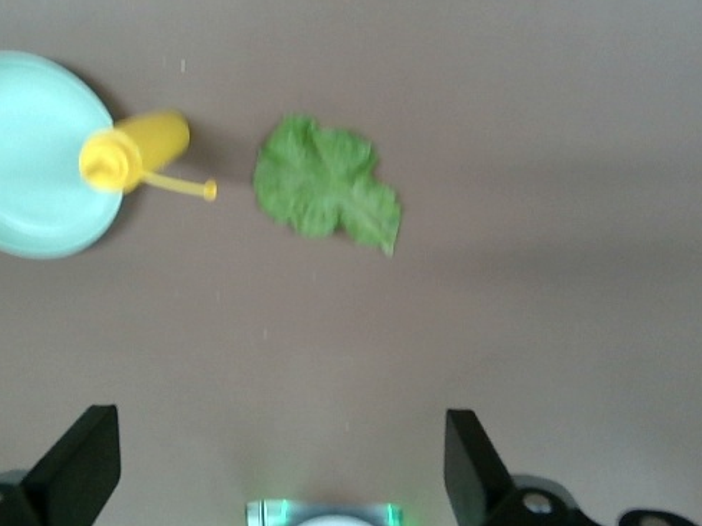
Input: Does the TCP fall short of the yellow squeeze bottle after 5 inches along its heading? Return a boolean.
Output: True
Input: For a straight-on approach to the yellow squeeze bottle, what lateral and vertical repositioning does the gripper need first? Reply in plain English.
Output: For the TCP to aim directly at the yellow squeeze bottle, the required in-plane correction is 5.0 inches left and 3.2 inches up.
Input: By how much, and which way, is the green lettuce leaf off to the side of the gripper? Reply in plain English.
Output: The side offset from the fingertips to the green lettuce leaf works out to 0.6 inches right.
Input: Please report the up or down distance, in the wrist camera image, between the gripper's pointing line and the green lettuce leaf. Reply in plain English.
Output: Measured in the wrist cam image, the green lettuce leaf's vertical distance from the end effector's aim line is 2.2 inches up.
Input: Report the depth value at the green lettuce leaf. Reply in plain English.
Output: Measured from the camera, the green lettuce leaf is 21.4 inches away.
